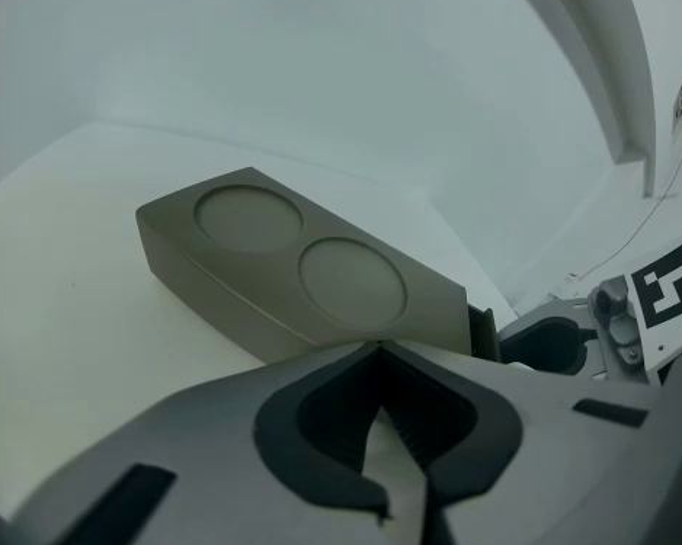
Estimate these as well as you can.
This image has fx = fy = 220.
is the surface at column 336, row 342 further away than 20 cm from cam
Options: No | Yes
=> No
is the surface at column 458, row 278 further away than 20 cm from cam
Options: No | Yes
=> Yes
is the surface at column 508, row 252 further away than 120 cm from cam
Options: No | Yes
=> No
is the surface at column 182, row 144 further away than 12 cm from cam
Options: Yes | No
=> Yes
